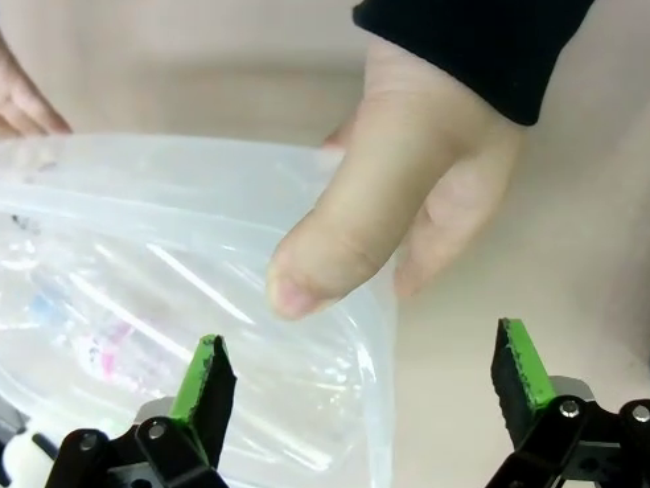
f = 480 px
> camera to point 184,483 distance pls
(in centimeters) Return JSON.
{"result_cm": 8.4}
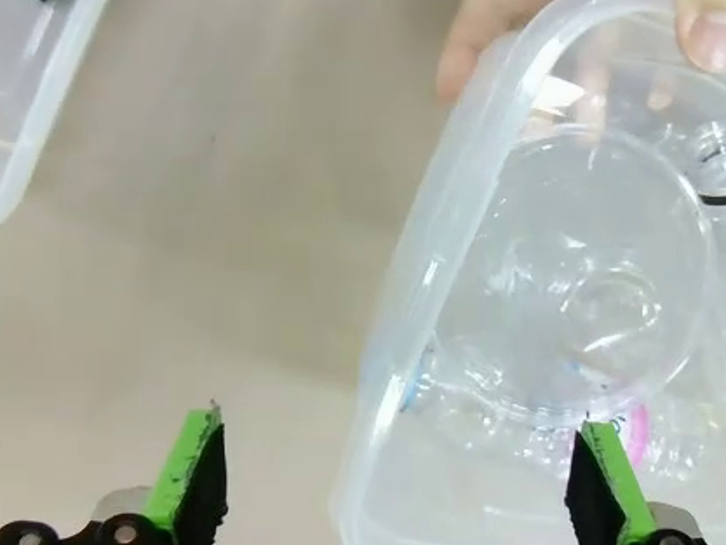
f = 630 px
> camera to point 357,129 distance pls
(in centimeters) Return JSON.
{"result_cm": 32.4}
